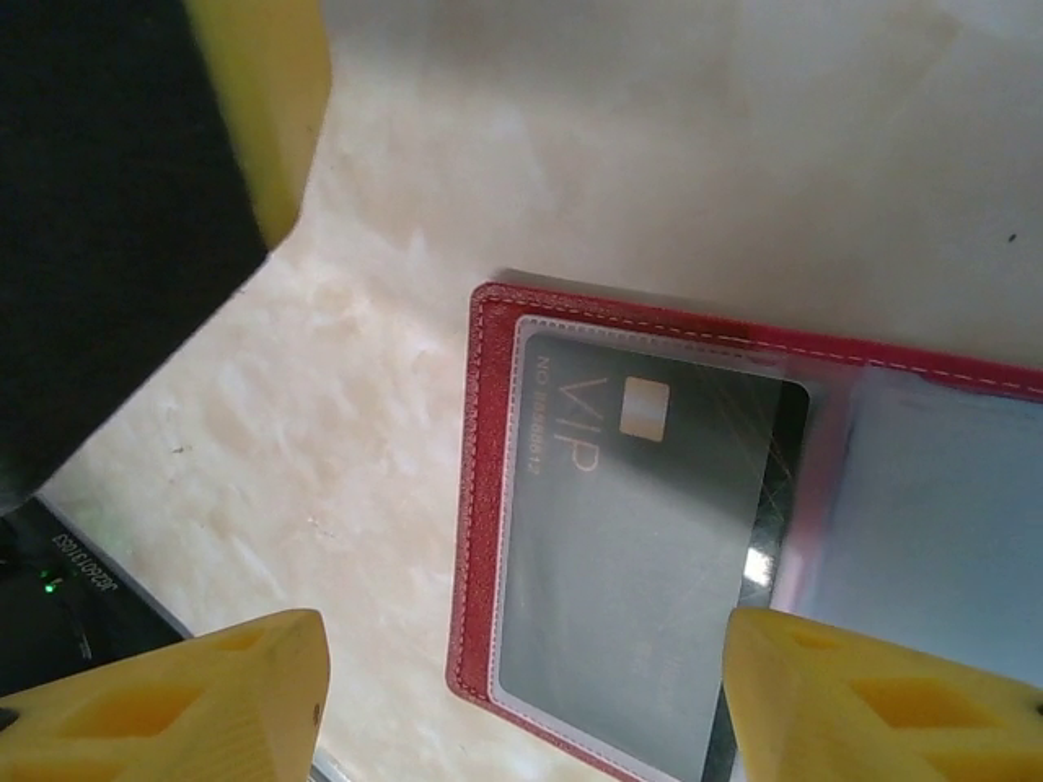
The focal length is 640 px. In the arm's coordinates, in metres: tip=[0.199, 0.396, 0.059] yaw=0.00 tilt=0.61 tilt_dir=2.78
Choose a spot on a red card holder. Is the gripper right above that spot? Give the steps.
Red card holder: pixel (483, 538)
Going straight down, the gripper lands at: (650, 522)
Offset right in the image ≈ -0.040 m
Offset up in the image ≈ -0.012 m
Image right, in the arm's axes = (cos(yaw), sin(yaw)) = (cos(0.00), sin(0.00)) = (1.000, 0.000)
Image up, in the arm's axes = (-sin(yaw), cos(yaw)) = (0.000, 1.000)
Move = offset right × image right + offset up × image up = -0.040 × (1.000, 0.000) + (-0.012) × (0.000, 1.000) = (-0.040, -0.012) m
New position = tip + move = (0.199, 0.396) + (-0.040, -0.012) = (0.159, 0.384) m
Length of the move = √((-0.040)² + (-0.012)²) = 0.042 m
Lined up (within 0.02 m)? 0.042 ≥ 0.02, so no
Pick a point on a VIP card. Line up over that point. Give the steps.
VIP card: pixel (652, 554)
Going straight down, the gripper lands at: (650, 522)
Offset right in the image ≈ 0.001 m
Offset up in the image ≈ -0.007 m
Image right, in the arm's axes = (cos(yaw), sin(yaw)) = (cos(0.00), sin(0.00)) = (1.000, 0.000)
Image up, in the arm's axes = (-sin(yaw), cos(yaw)) = (0.000, 1.000)
Move = offset right × image right + offset up × image up = 0.001 × (1.000, 0.000) + (-0.007) × (0.000, 1.000) = (0.001, -0.007) m
New position = tip + move = (0.199, 0.396) + (0.001, -0.007) = (0.200, 0.389) m
Length of the move = √(0.001² + (-0.007)²) = 0.007 m
Lined up before moving (within 0.02 m)? 0.007 < 0.02, so yes
